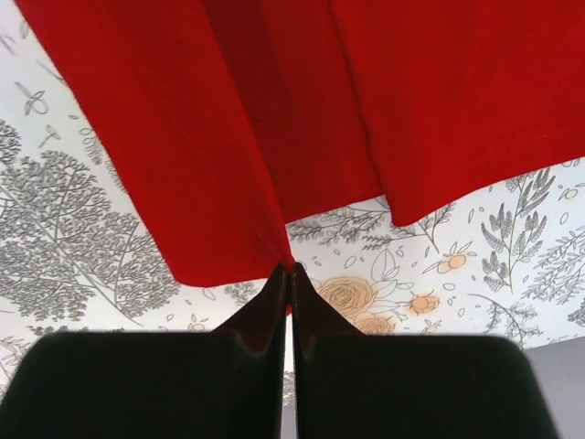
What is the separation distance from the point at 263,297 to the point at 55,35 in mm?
117

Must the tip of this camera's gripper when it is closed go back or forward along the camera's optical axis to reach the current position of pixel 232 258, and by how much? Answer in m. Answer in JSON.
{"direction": "forward", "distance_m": 0.023}

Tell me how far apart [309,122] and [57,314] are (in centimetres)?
18.5

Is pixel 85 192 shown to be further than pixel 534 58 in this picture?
Yes

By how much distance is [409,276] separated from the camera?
0.709ft

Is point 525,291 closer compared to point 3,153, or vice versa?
point 3,153

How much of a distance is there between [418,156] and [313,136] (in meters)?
0.05

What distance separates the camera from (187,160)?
0.482 feet

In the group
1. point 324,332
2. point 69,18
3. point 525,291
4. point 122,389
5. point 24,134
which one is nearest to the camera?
point 122,389

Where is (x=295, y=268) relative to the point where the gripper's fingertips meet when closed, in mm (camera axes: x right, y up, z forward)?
(2, 2, -14)

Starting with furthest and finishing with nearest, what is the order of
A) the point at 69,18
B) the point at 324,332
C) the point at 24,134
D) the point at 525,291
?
the point at 525,291 → the point at 24,134 → the point at 69,18 → the point at 324,332

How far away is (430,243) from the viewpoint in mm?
202

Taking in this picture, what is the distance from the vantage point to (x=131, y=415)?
1.15 inches

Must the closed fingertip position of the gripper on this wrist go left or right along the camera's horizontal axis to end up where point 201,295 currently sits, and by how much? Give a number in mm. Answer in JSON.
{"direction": "left", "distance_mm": 52}

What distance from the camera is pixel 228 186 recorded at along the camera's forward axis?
146 millimetres

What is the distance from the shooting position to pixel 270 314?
0.296 feet

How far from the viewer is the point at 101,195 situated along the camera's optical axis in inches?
6.54

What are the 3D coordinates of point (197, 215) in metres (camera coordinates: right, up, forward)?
(-0.043, 0.004, 0.162)

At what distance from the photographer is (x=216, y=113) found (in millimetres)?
129

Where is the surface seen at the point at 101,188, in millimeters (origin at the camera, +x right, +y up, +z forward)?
(-88, 16, 164)

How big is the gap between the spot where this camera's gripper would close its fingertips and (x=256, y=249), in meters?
0.03

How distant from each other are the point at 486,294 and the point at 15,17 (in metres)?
0.27

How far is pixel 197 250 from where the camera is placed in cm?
17.3

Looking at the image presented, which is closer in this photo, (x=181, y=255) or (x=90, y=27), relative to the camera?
(x=90, y=27)

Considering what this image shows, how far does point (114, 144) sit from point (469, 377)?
15.3 cm

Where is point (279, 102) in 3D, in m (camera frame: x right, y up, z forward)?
(-0.006, 0.049, 0.146)
